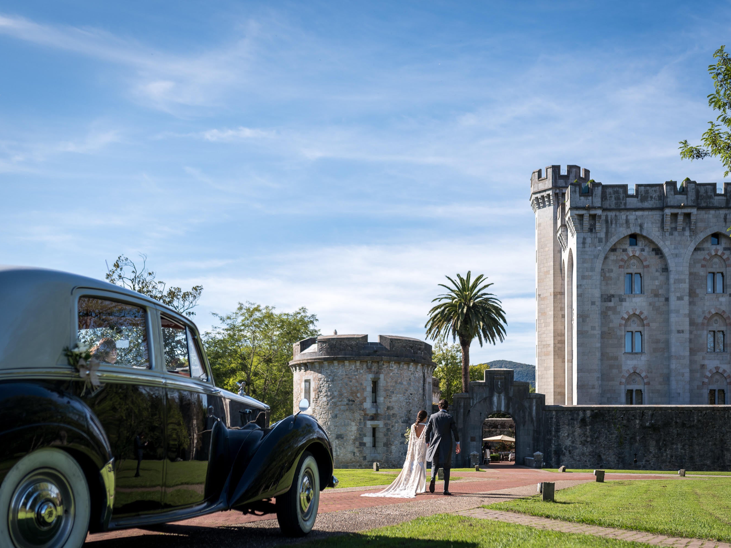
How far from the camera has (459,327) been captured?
50.5 meters

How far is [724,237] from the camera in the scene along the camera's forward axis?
4592cm

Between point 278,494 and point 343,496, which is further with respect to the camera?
point 343,496

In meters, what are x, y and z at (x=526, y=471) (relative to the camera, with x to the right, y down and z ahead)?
(6.56, 8.06, 29.02)

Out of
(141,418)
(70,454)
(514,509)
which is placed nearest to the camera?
(70,454)

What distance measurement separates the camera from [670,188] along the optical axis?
45880mm

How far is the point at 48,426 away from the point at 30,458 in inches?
8.1

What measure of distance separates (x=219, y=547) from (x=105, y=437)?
2093mm

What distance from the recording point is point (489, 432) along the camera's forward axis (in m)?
52.9

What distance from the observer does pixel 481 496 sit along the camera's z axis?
12236 mm

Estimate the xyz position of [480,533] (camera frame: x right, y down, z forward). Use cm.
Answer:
(123, 276, 757)

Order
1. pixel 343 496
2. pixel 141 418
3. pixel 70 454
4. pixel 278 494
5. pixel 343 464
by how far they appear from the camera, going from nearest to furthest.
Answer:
pixel 70 454, pixel 141 418, pixel 278 494, pixel 343 496, pixel 343 464

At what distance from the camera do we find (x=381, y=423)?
4114 cm

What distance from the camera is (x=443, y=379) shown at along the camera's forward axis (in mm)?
72767

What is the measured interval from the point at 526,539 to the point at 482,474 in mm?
16781

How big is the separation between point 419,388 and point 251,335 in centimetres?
2019

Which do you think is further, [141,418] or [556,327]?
[556,327]

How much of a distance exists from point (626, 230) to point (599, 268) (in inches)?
120

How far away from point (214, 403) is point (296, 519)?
1468 mm

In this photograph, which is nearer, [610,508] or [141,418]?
[141,418]

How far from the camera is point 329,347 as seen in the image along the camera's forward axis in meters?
41.6

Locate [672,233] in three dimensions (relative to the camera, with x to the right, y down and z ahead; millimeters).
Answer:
(19966, -2618, 46064)

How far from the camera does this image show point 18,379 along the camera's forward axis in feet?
15.1
